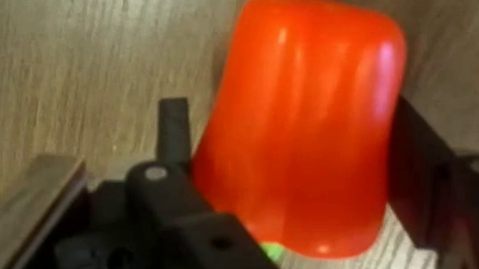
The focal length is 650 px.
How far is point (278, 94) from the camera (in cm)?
14.8
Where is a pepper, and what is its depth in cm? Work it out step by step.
Location: (301, 122)
Edges: (215, 101), (387, 146)
Size in the image = √((387 − 215)² + (146 − 101)²) = 178 px
Physical size ≈ 4.1 cm
Depth = focal length × physical size ÷ size in the image = 650 × 4.1 ÷ 178 = 15.0 cm
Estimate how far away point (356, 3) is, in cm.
16.9
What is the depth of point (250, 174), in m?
0.149
